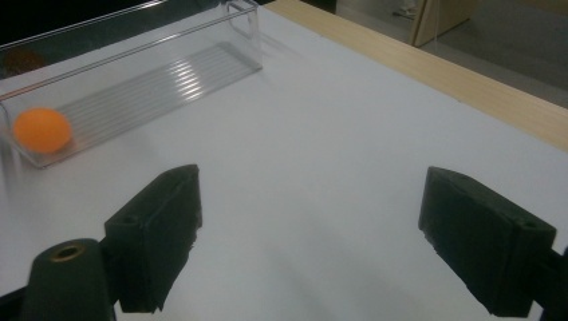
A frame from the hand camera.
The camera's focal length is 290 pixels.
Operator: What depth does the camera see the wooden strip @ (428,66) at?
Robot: about 36.8 cm
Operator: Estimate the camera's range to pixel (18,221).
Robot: about 22.6 cm
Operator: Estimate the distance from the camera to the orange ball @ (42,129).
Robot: about 24.8 cm
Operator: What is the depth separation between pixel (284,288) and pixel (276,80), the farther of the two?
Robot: about 14.9 cm
